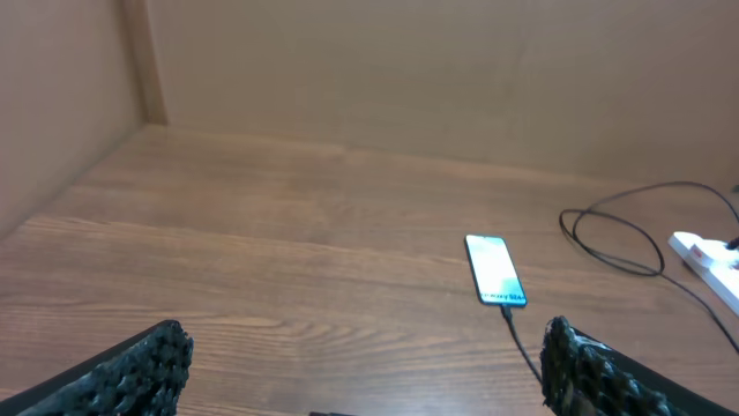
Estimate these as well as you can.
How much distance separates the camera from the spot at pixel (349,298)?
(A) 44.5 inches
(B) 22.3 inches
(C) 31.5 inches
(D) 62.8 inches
(B) 22.3 inches
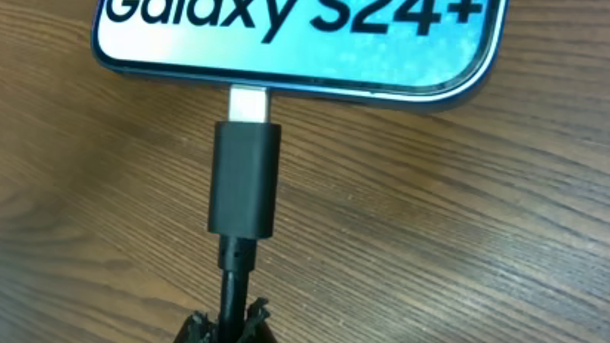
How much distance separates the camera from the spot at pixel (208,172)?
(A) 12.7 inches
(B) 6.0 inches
(A) 12.7 inches
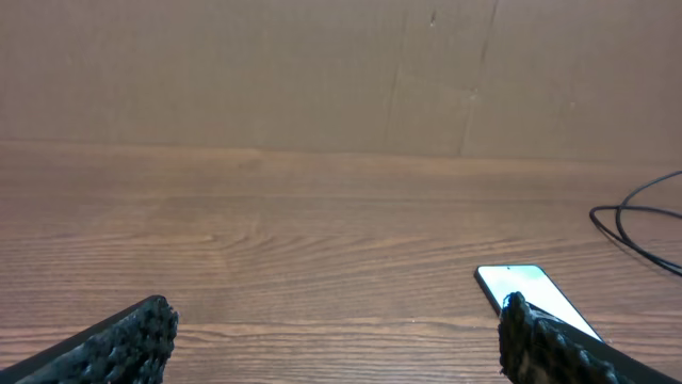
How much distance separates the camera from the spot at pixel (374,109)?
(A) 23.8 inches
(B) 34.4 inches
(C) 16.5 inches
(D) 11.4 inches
(A) 23.8 inches
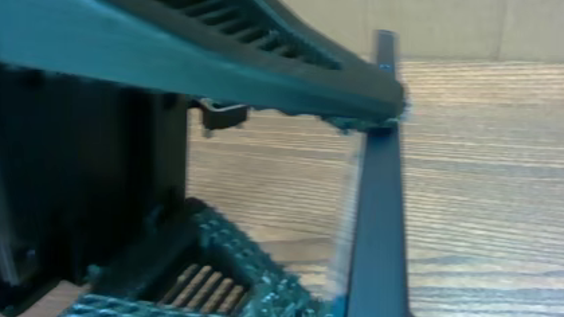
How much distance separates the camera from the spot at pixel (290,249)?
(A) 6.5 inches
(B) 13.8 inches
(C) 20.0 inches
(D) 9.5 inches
(B) 13.8 inches
